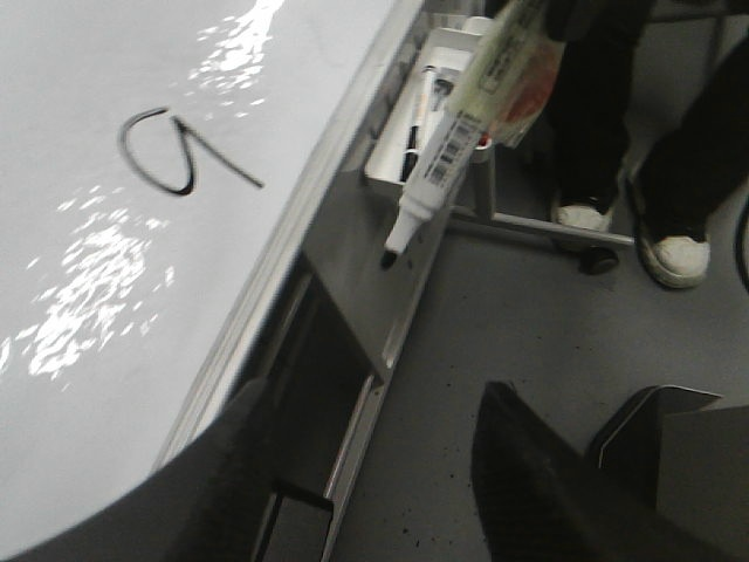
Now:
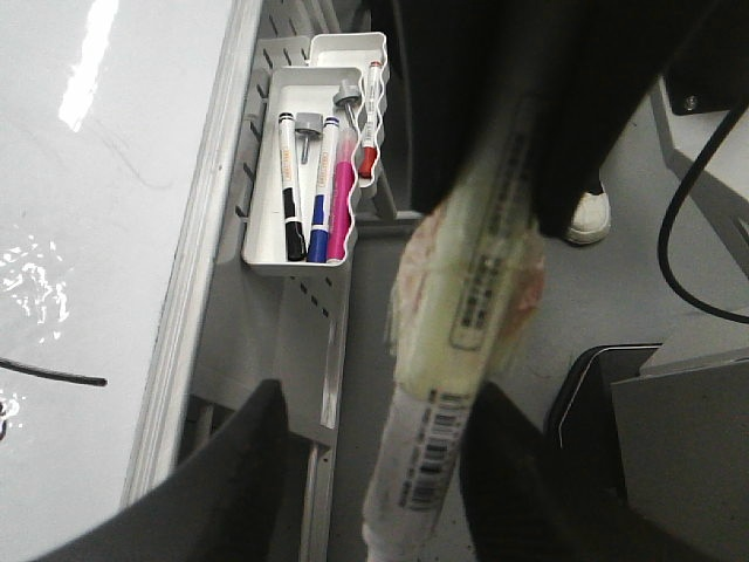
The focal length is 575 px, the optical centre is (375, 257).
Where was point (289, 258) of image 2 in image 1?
[401, 179]
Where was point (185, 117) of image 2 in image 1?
[363, 20]
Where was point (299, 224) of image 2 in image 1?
[416, 156]
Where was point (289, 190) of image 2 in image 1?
[416, 127]
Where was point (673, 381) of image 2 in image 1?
[728, 414]
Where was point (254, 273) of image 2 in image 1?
[368, 189]
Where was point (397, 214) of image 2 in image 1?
[494, 215]
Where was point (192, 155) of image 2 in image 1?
[361, 49]
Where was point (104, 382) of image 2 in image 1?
[262, 186]
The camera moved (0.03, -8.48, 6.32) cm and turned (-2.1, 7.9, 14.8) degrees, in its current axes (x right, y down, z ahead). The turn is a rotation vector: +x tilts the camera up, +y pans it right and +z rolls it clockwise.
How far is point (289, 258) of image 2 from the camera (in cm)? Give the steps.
Match in image 1: (401, 179)
Lens distortion: small
Corrected for the turn = (401, 179) rotated by (2.1, -7.9, -14.8) degrees = (299, 163)
Parallax in y = 163 − 258 = -95 px
Pixels from centre = 163 − 257 = -94 px
Depth = (focal length × move down − pixels from centre × move ahead) ÷ parallax = (575 × (-8.48) − (-94) × 6.32) ÷ (-95) = (-4876 − (-594.08)) ÷ (-95) = -4281.92 ÷ (-95) = 45.1 cm
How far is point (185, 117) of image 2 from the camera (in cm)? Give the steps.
Match in image 1: (363, 20)
Lens distortion: small
Corrected for the turn = (363, 20) rotated by (2.1, -7.9, -14.8) degrees = (217, 12)
Parallax in y = 12 − 117 = -105 px
Pixels from centre = 12 − 257 = -245 px
Depth = (focal length × move down − pixels from centre × move ahead) ÷ parallax = (575 × (-8.48) − (-245) × 6.32) ÷ (-105) = (-4876 − (-1548.4)) ÷ (-105) = -3327.6 ÷ (-105) = 31.7 cm
